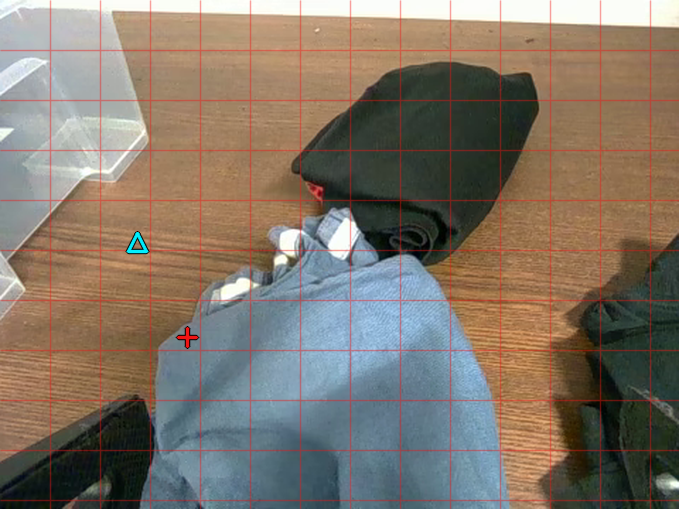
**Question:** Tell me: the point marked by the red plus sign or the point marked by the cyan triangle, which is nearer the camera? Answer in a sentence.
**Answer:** Of the two, the point marked by the red plus sign and the point marked by the cyan triangle, the one nearest the camera is the point marked by the red plus sign.

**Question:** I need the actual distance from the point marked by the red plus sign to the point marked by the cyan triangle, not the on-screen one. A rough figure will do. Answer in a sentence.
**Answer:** The point marked by the red plus sign and the point marked by the cyan triangle are 14 cm apart.

